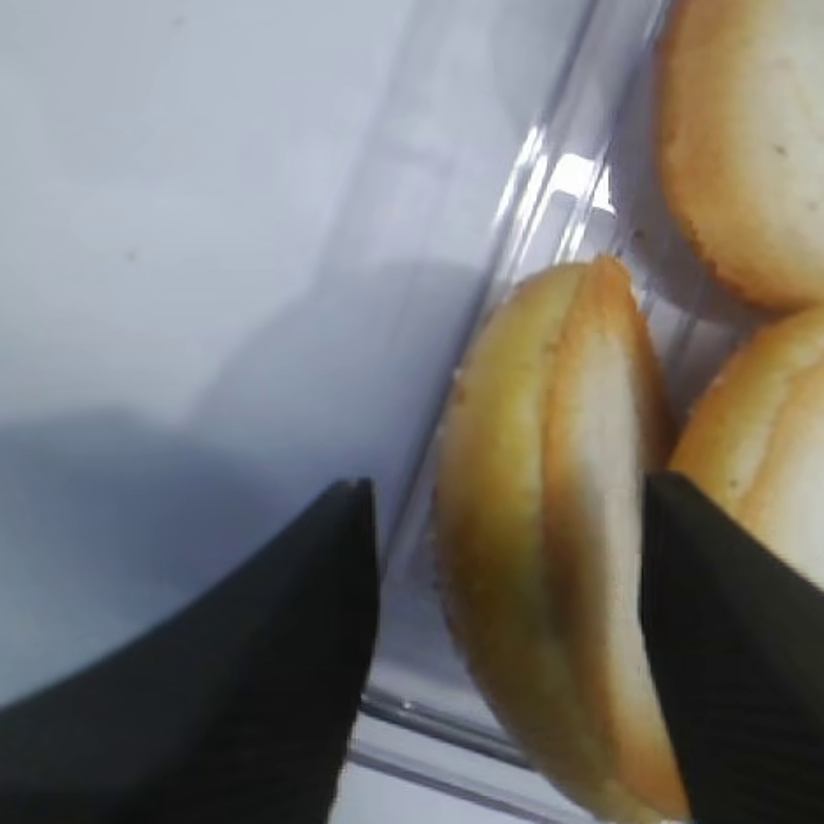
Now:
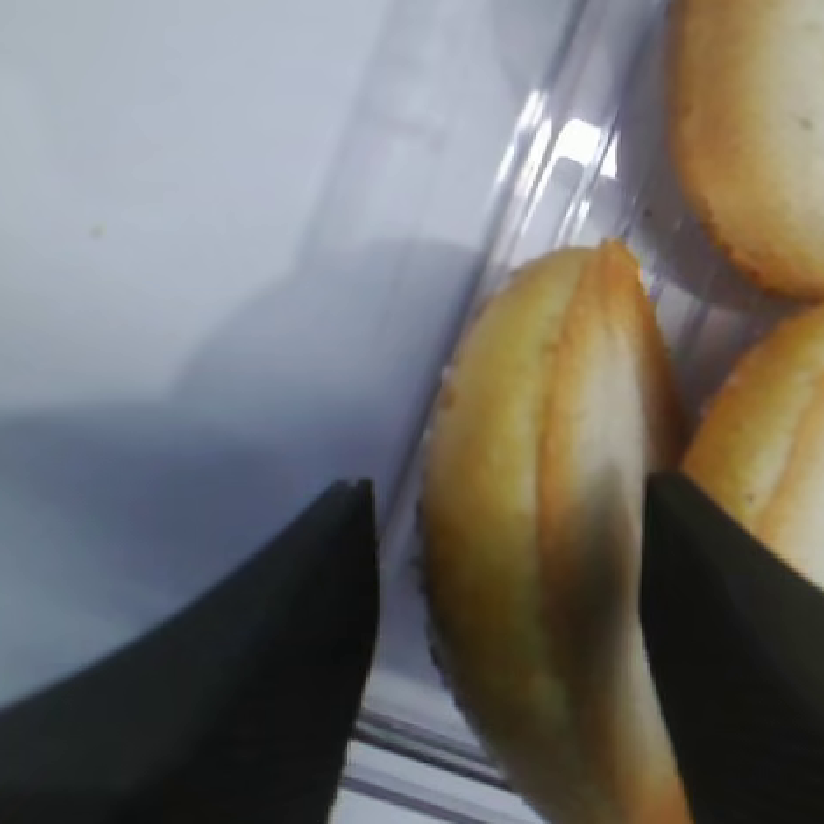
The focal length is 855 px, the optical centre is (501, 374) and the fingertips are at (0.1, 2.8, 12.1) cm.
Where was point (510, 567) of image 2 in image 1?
[517, 539]
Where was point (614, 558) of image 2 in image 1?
[611, 538]
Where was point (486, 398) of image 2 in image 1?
[495, 392]
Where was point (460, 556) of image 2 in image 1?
[473, 530]
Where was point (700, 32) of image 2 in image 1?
[684, 67]
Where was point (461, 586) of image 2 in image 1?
[474, 556]
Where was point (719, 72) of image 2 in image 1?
[701, 103]
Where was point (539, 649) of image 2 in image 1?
[542, 608]
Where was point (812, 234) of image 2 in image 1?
[789, 250]
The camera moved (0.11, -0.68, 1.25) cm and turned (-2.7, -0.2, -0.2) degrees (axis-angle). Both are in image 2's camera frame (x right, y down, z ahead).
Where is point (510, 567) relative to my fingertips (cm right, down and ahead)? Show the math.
Match in image 1: (517, 539)
Lens distortion: small
Corrected for the turn = (517, 539) rotated by (2.7, 0.2, 0.2) degrees = (519, 498)
Disparity in y = 498 − 567 = -69 px
Pixels from centre = 498 − 374 = 124 px
Depth = (focal length × move down − pixels from centre × move ahead) ÷ disparity = (855 × (-0.68) − 124 × 1.25) ÷ (-69) = (-581.4 − 155) ÷ (-69) = -736.4 ÷ (-69) = 10.7 cm
Right of the camera = (x − centre x) × depth ÷ focal length = (510 − 501) × 10.7 ÷ 855 = 0.1 cm
Down from the camera = (y − centre y) × depth ÷ focal length = (567 − 374) × 10.7 ÷ 855 = 2.4 cm
Offset = (right, down, depth) − fingertips = (0.1, 2.4, 10.7) − (0.1, 2.8, 12.1) = (0.0, -0.4, -1.4) cm
Between the fingers? yes
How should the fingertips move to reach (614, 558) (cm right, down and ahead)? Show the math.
Match in image 1: (611, 538)
Lens distortion: small
Corrected for the turn = (611, 538) rotated by (2.7, 0.2, 0.2) degrees = (613, 497)
Disparity in y = 497 − 558 = -61 px
Pixels from centre = 497 − 374 = 123 px
Depth = (focal length × move down − pixels from centre × move ahead) ÷ disparity = (855 × (-0.68) − 123 × 1.25) ÷ (-61) = (-581.4 − 153.75) ÷ (-61) = -735.15 ÷ (-61) = 12.1 cm
Right of the camera = (x − centre x) × depth ÷ focal length = (614 − 501) × 12.1 ÷ 855 = 1.6 cm
Down from the camera = (y − centre y) × depth ÷ focal length = (558 − 374) × 12.1 ÷ 855 = 2.6 cm
Offset = (right, down, depth) − fingertips = (1.6, 2.6, 12.1) − (0.1, 2.8, 12.1) = (1.5, -0.2, 0.0) cm
Between the fingers? yes
